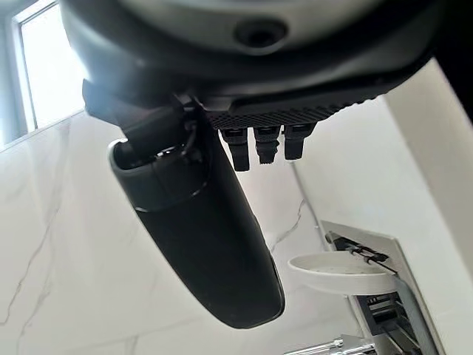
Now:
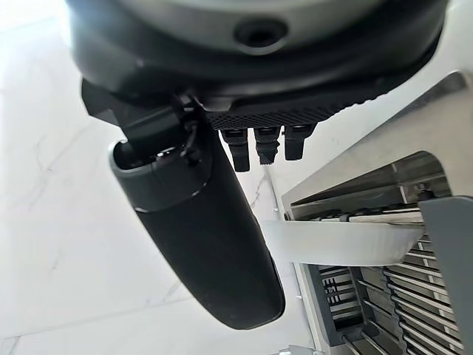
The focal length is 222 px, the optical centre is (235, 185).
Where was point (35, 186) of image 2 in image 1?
[132, 227]
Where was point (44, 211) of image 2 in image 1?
[141, 244]
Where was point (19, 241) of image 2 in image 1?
[128, 268]
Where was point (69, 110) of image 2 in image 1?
hidden
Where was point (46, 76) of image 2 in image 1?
hidden
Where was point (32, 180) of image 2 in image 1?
[129, 222]
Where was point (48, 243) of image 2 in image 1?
[148, 268]
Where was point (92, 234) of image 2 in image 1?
hidden
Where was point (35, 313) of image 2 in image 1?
[146, 319]
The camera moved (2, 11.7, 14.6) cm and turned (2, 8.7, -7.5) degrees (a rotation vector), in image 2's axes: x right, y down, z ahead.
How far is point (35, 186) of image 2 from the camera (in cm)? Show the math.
Same point in image 1: (132, 227)
Lens distortion: small
Without the rotation = (132, 227) rotated by (-2, -8.7, 7.5) degrees = (81, 222)
Shift in x = 81 − 35 = 46 px
Pixels from centre = 81 − 235 = -154 px
Depth = (focal length × move right − pixels from centre × move ahead) ÷ shift = (222 × 2 − (-154) × 14.6) ÷ 46 = (444 − (-2248.4)) ÷ 46 = 2692.4 ÷ 46 = 58.5 cm
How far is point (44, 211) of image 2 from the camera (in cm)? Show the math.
Same point in image 1: (141, 244)
Lens distortion: small
Without the rotation = (141, 244) rotated by (-2, -8.7, 7.5) degrees = (89, 241)
Shift in x = 89 − 44 = 45 px
Pixels from centre = 89 − 235 = -146 px
Depth = (focal length × move right − pixels from centre × move ahead) ÷ shift = (222 × 2 − (-146) × 14.6) ÷ 45 = (444 − (-2131.6)) ÷ 45 = 2575.6 ÷ 45 = 57.2 cm
